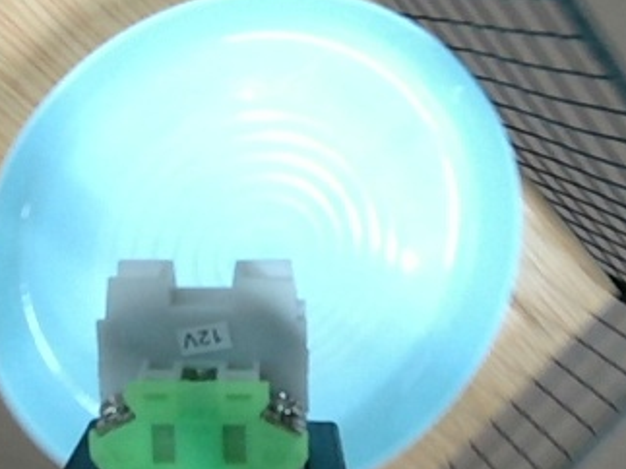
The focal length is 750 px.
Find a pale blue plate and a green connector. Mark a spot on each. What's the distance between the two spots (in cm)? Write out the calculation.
Pale blue plate: pixel (297, 125), depth ≈ 24.5 cm
Green connector: pixel (194, 435), depth ≈ 13.0 cm
Gap in the image plane ≈ 7.0 cm
Depth gap = 24.5 - 13.0 = 11.5 cm
Distance = √(gap in the image plane² + depth gap²) = √(7.0² + 11.5²) = 13.5 cm
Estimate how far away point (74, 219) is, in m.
0.232
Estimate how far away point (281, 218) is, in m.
0.257
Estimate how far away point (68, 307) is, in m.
0.238
